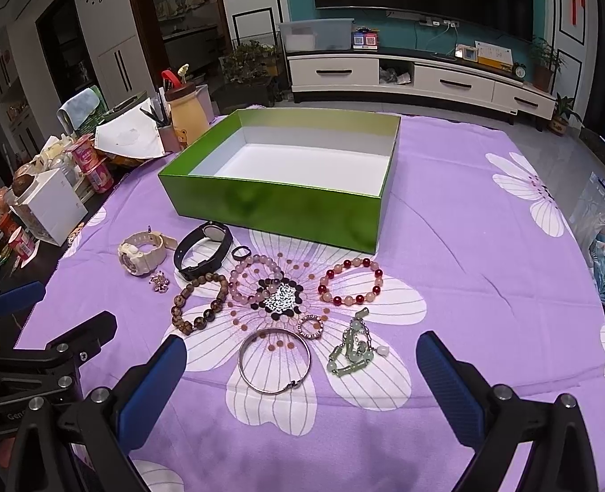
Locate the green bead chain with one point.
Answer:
[353, 348]

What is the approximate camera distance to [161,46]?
75.45 inches

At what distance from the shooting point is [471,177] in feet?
1.165

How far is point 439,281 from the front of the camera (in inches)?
9.72

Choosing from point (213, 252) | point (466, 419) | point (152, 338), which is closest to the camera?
point (466, 419)

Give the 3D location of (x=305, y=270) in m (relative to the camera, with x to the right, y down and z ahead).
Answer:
(0.003, 0.025, 0.276)

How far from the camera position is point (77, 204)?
40.4 centimetres

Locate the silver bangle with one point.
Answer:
[273,360]

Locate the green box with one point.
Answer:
(288, 181)

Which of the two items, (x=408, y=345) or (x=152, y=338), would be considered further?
(x=152, y=338)

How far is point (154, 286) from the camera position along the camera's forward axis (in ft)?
0.933

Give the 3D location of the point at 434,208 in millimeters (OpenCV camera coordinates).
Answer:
(167, -49, 316)

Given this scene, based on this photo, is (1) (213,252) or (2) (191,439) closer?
(2) (191,439)

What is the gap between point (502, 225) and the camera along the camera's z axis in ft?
0.936

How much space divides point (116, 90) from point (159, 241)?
307.0 cm

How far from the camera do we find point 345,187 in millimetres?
356

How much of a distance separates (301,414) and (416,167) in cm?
36.3

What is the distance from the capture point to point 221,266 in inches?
11.54

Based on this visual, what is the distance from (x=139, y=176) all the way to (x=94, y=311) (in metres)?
0.310

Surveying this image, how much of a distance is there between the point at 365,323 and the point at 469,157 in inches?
14.21
